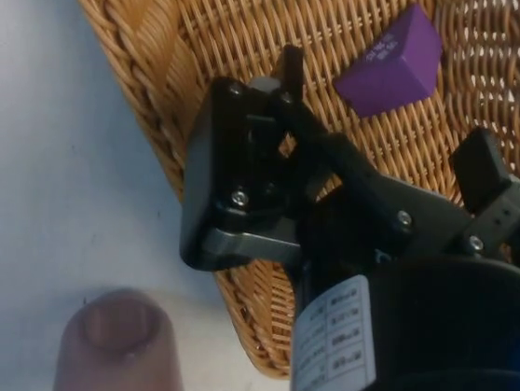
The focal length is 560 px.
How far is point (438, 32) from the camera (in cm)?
30.7
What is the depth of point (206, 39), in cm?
27.3
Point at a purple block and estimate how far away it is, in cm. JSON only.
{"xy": [394, 75], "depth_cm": 27.9}
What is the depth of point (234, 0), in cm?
27.2
